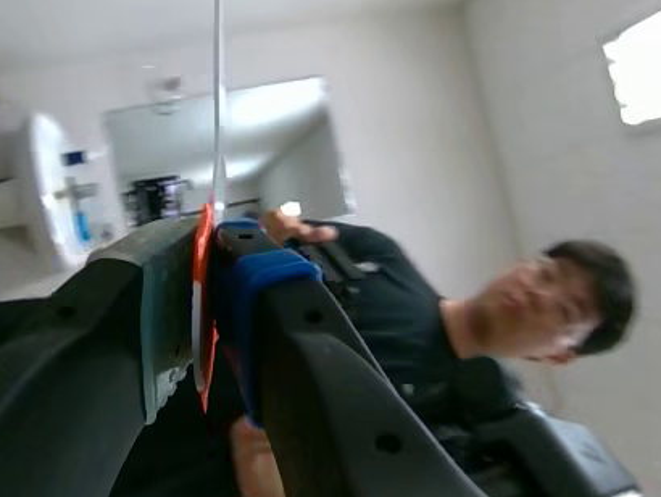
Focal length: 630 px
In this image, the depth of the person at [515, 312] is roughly 0.99m.
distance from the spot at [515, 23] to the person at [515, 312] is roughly 1.61m
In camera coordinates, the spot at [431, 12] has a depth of 2.55m.
